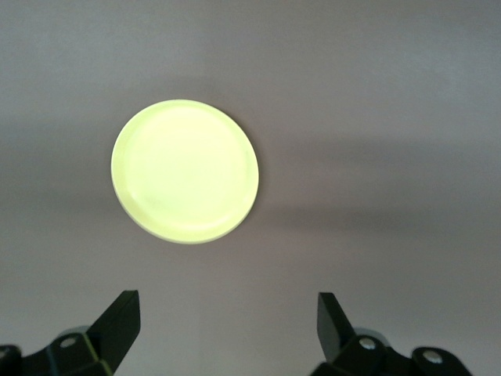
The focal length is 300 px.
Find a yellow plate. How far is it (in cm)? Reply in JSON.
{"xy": [185, 172], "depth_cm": 38.9}
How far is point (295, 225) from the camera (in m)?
0.41
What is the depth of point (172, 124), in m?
0.37
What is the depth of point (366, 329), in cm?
45.8
